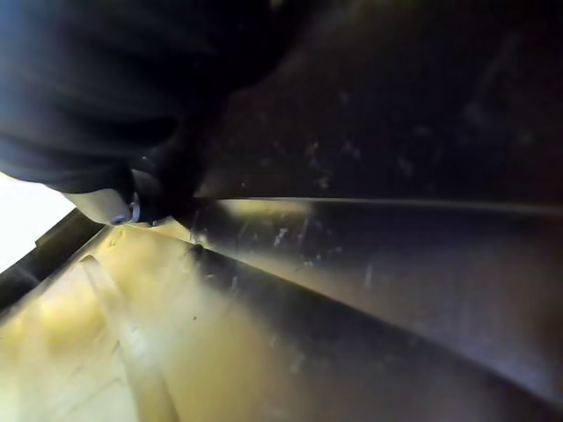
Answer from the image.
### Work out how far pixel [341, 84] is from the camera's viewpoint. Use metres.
About 0.06 m

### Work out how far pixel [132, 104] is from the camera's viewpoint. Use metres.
About 0.06 m

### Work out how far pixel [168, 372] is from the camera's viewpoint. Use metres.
About 0.08 m

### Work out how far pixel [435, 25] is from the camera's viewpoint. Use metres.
About 0.05 m

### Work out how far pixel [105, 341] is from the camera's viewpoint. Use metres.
About 0.10 m

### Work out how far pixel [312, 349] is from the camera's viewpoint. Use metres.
About 0.06 m

